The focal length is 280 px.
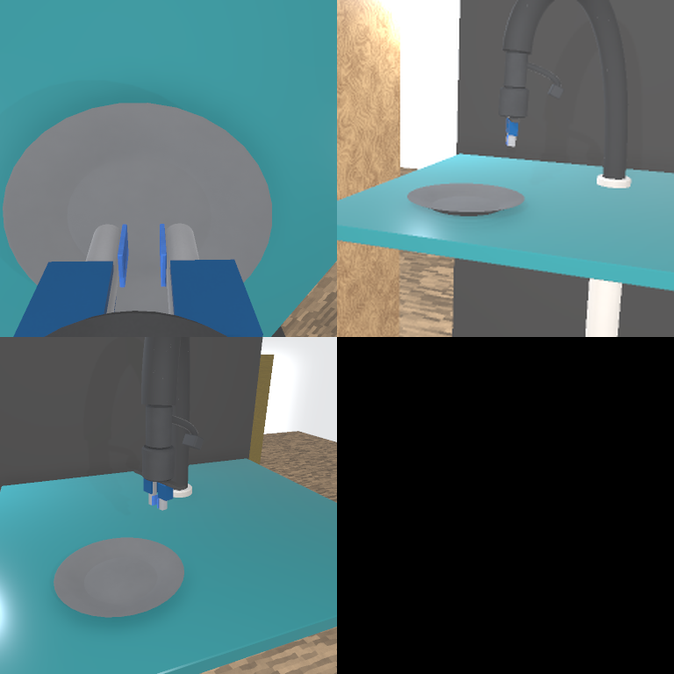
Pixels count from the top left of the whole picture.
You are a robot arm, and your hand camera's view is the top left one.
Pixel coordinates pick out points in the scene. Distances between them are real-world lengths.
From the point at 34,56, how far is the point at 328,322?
216.5 centimetres

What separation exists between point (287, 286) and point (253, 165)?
0.183 meters

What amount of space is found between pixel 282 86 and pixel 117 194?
0.172 metres

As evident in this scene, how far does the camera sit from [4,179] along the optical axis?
0.857ft

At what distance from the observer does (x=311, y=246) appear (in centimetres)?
31.6

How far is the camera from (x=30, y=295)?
1.073ft

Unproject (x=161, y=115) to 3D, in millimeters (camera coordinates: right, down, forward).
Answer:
(-6, -42, 223)

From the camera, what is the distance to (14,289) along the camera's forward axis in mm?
322

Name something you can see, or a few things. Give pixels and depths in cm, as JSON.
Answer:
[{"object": "plate", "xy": [139, 190], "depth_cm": 27.0}]

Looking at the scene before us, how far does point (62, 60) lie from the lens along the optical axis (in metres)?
0.220

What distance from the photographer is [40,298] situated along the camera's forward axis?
8.5 cm

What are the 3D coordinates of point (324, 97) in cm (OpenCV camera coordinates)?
(13.1, -5.9, 24.6)

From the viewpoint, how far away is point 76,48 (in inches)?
8.56

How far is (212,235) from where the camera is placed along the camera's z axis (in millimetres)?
296

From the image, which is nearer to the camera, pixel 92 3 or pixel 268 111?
pixel 92 3

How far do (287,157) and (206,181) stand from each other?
0.253 feet
